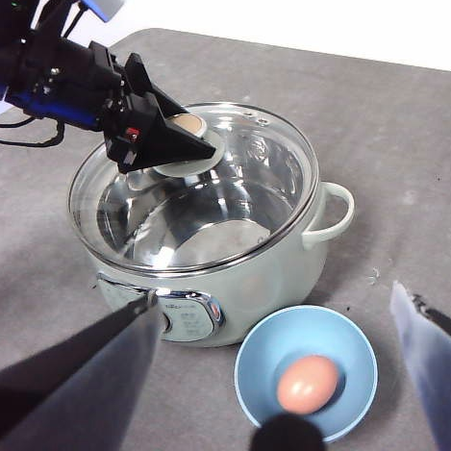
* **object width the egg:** 6 cm
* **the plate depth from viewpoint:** 40 cm
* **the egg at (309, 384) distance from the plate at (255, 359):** 5 cm
